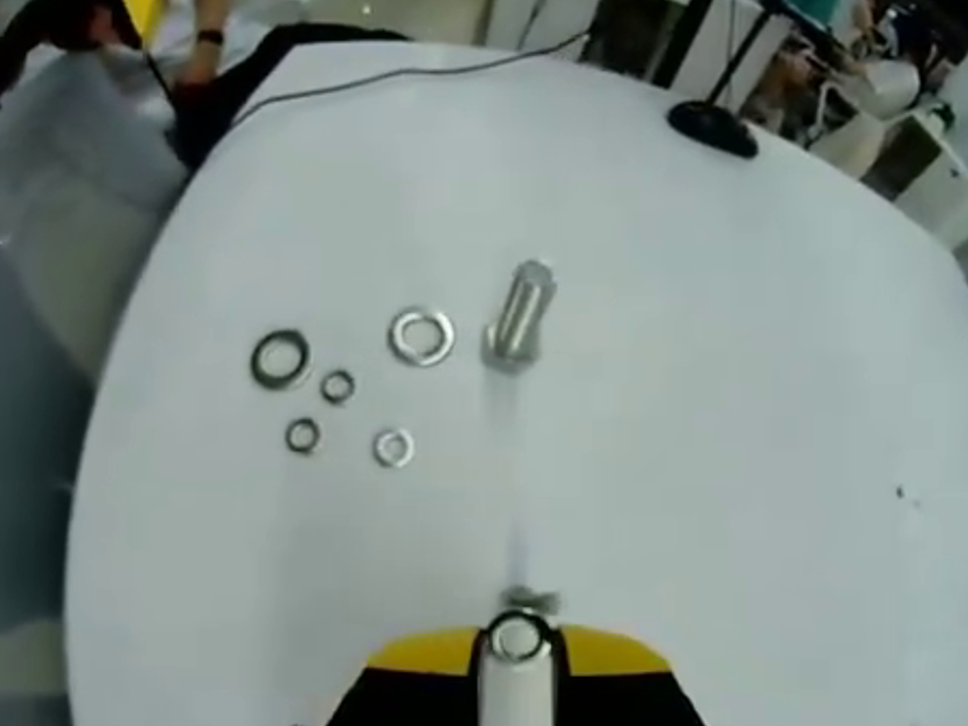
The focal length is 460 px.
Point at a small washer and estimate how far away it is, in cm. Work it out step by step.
Pixel: (409, 318)
Opposite edges: (390, 337), (452, 337)
Apparent span = 452 - 390 = 62 px
Real span ≈ 3.4 cm
Depth = focal length * real span / apparent span = 460 * 3.4 / 62 = 25.2 cm
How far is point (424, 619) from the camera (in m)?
0.194
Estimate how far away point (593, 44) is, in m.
1.518
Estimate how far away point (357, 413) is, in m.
0.221
